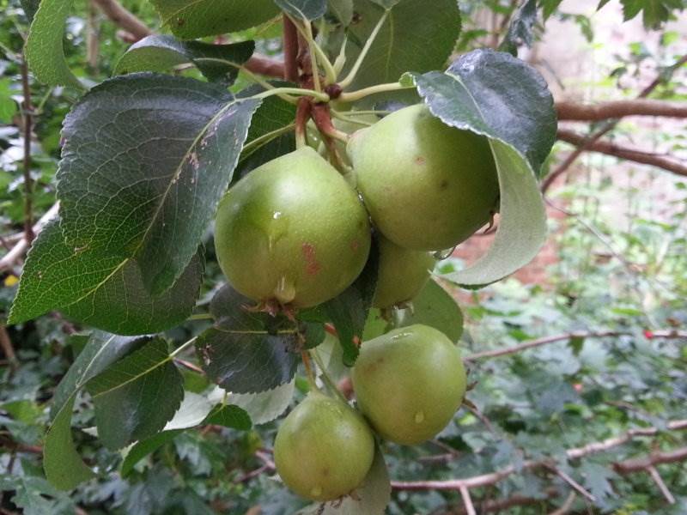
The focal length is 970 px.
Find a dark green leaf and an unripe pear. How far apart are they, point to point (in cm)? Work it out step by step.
Dark green leaf: pixel (512, 139), depth ~ 23.5 cm
Unripe pear: pixel (292, 231), depth ~ 24.3 cm
Offset across the image ~ 5.8 cm
Depth offset = 24.3 - 23.5 = 0.8 cm
Total distance = sqrt(offset across the image**2 + depth offset**2) = sqrt(5.8**2 + 0.8**2) = 5.9 cm
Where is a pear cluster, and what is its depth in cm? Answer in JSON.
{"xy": [331, 249], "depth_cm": 24.7}
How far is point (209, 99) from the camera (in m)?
0.26
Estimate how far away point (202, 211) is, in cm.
23.8
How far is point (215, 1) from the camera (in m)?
0.30
